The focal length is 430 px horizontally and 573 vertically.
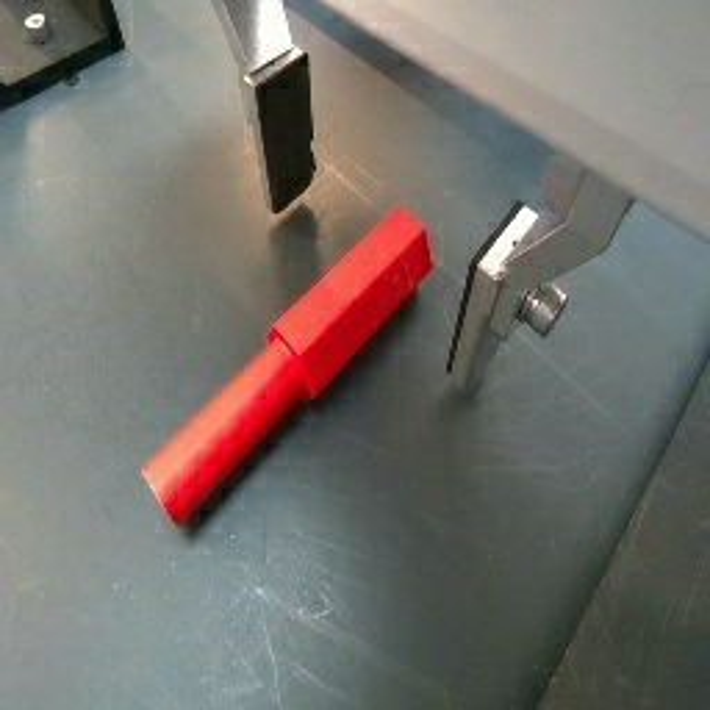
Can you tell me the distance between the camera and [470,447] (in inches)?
5.12

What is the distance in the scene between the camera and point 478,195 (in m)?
0.18

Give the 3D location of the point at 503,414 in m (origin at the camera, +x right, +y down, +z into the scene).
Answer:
(0.049, 0.014, 0.135)

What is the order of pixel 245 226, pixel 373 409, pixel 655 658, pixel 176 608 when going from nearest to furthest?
pixel 655 658 < pixel 176 608 < pixel 373 409 < pixel 245 226

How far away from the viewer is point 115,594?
0.364 feet

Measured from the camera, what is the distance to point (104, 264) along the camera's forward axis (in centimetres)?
16.0

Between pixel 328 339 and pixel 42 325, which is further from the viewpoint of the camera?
pixel 42 325

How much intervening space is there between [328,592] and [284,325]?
56 mm

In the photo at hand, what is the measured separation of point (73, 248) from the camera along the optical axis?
163 mm

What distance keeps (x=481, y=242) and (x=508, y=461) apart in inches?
2.70

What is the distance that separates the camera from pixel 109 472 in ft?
0.41

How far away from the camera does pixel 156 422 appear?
13.2 cm

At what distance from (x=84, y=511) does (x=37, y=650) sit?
0.03 m

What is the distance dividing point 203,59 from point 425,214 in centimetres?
13.7

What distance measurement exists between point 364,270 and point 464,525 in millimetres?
63

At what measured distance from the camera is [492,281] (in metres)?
0.11

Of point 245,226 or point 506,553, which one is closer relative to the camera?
point 506,553

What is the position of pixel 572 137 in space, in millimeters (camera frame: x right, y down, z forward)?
(33, -24, 63)

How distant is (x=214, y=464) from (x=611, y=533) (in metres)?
0.11

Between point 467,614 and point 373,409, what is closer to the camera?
point 467,614

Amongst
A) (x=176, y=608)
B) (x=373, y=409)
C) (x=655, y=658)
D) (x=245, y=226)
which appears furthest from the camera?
(x=245, y=226)

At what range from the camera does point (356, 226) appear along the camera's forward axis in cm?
17.0

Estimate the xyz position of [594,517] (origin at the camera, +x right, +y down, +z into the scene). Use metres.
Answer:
(0.070, 0.034, 0.121)
